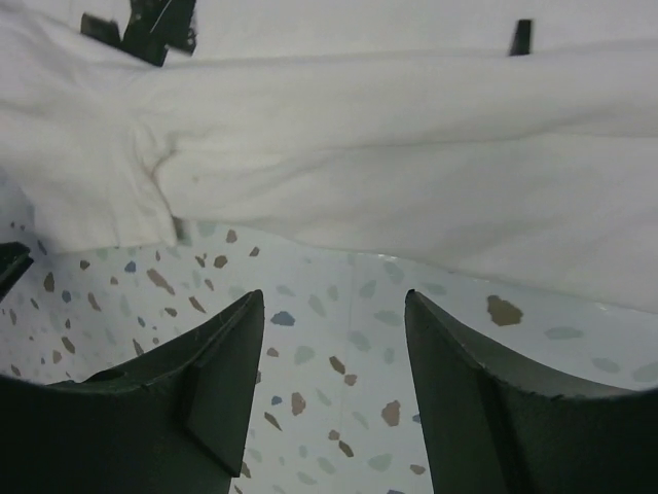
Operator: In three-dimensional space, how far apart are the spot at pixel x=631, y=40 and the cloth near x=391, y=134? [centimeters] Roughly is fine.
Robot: 11cm
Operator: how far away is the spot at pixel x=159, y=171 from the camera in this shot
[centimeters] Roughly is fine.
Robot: 29cm
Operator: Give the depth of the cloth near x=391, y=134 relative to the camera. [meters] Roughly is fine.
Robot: 0.21m
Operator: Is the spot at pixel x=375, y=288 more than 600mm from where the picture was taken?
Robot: Nope
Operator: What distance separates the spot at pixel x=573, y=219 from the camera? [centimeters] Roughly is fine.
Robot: 19cm
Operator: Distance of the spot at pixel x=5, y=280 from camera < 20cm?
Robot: Nope
